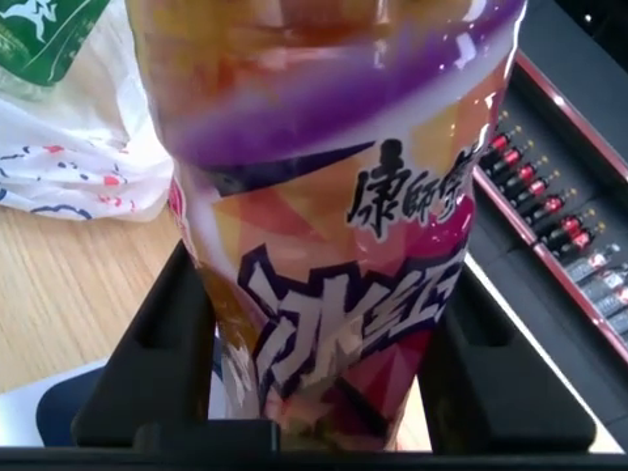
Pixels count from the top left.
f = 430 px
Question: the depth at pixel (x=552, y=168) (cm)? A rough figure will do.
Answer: 175 cm

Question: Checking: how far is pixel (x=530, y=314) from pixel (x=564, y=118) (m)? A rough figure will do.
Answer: 0.79 m

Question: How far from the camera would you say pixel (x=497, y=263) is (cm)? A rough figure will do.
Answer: 189 cm

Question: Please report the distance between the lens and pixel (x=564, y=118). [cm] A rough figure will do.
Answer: 167 cm

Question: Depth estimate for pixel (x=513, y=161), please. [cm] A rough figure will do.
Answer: 177 cm

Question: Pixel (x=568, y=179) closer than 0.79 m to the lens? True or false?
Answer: False

